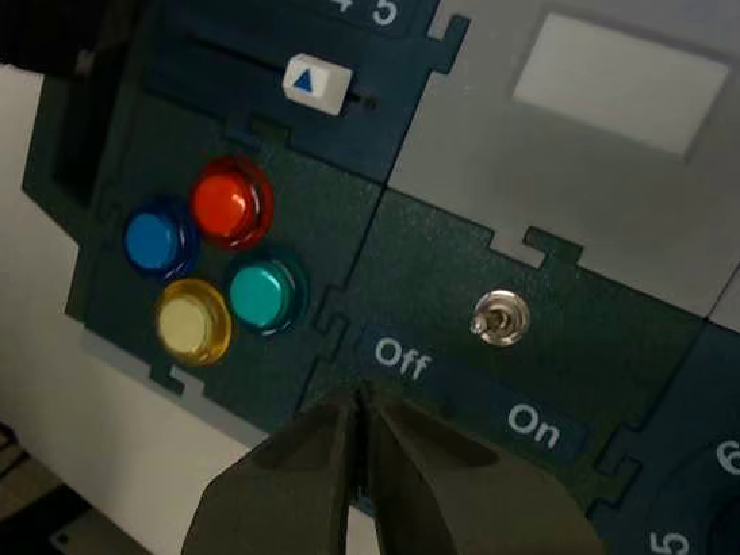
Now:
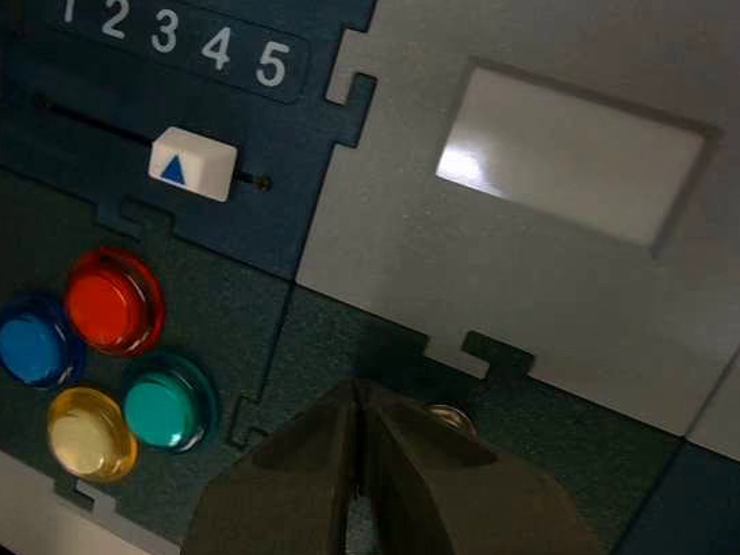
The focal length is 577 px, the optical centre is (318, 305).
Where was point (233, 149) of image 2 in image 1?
[349, 72]
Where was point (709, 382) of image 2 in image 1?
[729, 269]
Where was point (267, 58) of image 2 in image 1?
[383, 3]
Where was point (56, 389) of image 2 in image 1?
[169, 278]
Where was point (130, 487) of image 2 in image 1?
[220, 369]
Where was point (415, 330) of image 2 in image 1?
[484, 226]
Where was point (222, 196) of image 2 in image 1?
[335, 111]
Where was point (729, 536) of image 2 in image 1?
out of view
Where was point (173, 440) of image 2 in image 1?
[269, 320]
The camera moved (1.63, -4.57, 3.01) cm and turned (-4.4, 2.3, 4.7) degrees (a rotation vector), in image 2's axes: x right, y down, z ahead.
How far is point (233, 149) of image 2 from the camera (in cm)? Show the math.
Same point in image 1: (349, 72)
Lens distortion: small
Corrected for the turn = (349, 72) rotated by (4.4, -2.3, -4.7) degrees = (305, 18)
Parallax in y = 18 - 149 = -131 px
Pixels from centre = 18 - 305 = -287 px
Depth = (focal length × move down - pixels from centre × move ahead) / parallax = (577 × (-4.57) - (-287) × 3.01) / (-131) = (-2636.89 - (-863.87)) / (-131) = -1773.02 / (-131) = 13.5 cm
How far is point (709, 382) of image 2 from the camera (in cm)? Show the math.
Same point in image 1: (729, 269)
Lens distortion: small
Corrected for the turn = (729, 269) rotated by (4.4, -2.3, -4.7) degrees = (693, 194)
Parallax in y = 194 - 382 = -188 px
Pixels from centre = 194 - 305 = -111 px
Depth = (focal length × move down - pixels from centre × move ahead) / parallax = (577 × (-4.57) - (-111) × 3.01) / (-188) = (-2636.89 - (-334.11)) / (-188) = -2302.78 / (-188) = 12.2 cm
